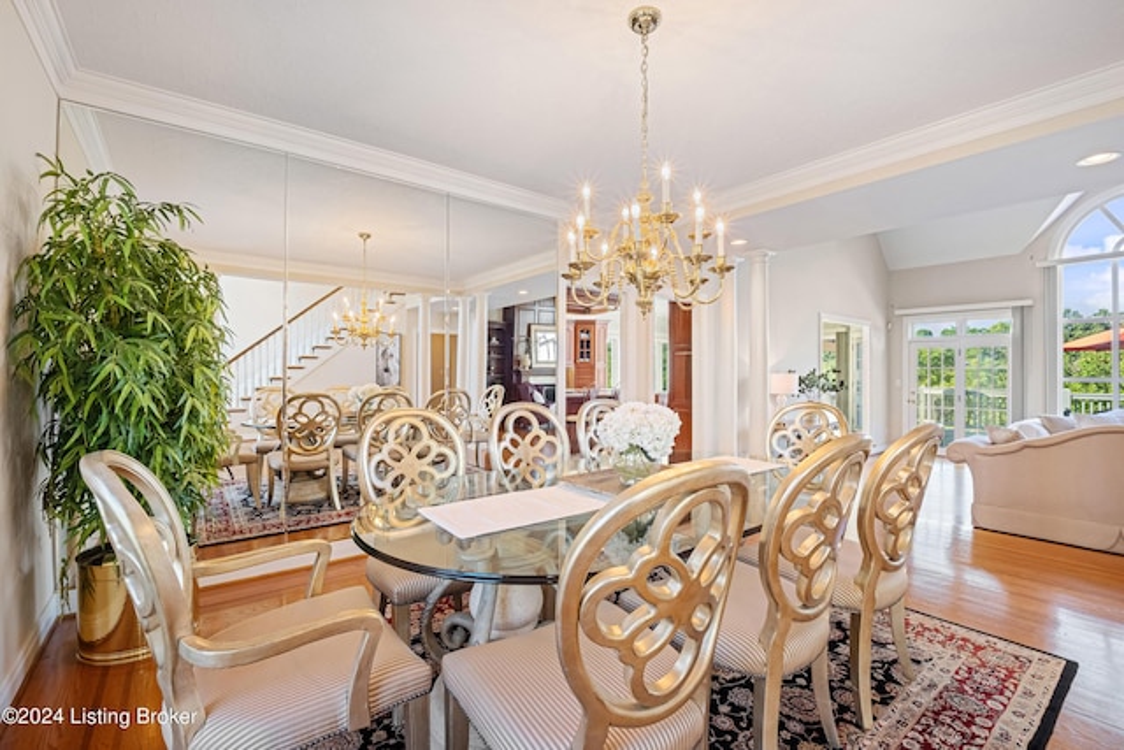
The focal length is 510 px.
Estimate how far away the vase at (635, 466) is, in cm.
199.1
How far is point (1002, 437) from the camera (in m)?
3.804
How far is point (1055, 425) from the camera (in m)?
4.383
